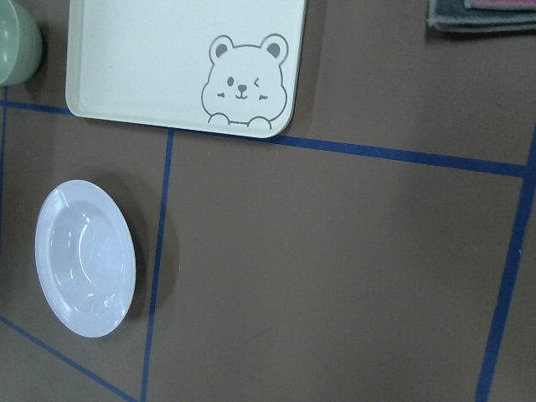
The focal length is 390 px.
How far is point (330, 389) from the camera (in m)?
0.41
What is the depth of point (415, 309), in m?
0.36
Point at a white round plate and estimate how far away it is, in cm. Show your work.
Location: (85, 249)
Opposite edges: (72, 180), (98, 336)
Apparent size = √((98 - 72)² + (336 - 180)²) = 158 px
Real size ≈ 22.3 cm
Distance = focal length × real size / apparent size = 390 × 22.3 / 158 = 55.0 cm
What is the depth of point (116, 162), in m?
0.55
